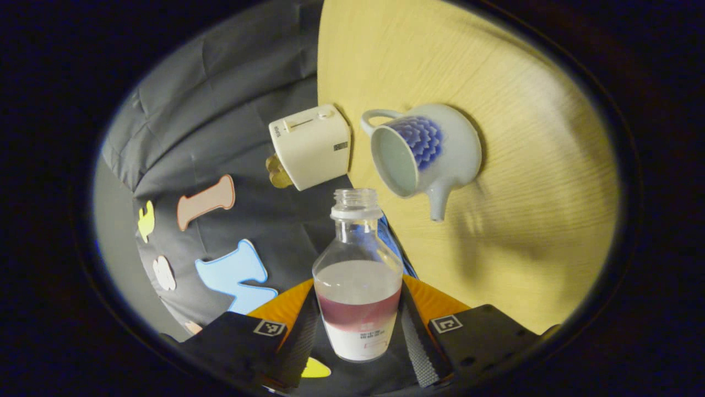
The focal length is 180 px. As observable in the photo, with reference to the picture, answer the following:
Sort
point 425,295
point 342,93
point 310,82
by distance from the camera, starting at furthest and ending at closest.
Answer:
point 310,82 > point 342,93 > point 425,295

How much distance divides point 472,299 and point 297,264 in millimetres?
432

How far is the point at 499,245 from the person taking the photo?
0.441 feet

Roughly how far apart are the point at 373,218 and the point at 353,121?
31.0 centimetres

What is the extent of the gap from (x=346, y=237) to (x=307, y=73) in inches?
23.04

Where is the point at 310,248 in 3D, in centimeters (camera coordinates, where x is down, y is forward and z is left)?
(14.9, 46.3, 11.5)

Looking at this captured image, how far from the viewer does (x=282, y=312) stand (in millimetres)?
81

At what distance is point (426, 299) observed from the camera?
93mm

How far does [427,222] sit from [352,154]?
28.6 cm

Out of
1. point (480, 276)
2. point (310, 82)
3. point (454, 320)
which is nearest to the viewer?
point (454, 320)

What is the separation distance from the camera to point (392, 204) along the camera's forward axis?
0.364 meters

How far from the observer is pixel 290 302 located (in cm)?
9.5

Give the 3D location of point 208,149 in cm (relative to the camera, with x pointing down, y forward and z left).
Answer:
(-25.1, 53.2, 61.2)

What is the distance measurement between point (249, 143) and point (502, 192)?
0.769m

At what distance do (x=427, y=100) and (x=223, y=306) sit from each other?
764 millimetres

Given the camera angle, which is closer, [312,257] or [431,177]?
[431,177]

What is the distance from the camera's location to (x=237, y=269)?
0.400 meters

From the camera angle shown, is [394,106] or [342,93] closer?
[394,106]

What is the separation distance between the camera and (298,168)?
1.317 ft

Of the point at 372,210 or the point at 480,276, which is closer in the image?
the point at 372,210

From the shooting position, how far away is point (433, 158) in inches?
4.31

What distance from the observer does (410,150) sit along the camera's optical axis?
0.106 m

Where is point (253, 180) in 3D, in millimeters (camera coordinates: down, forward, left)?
(-87, 567, 362)
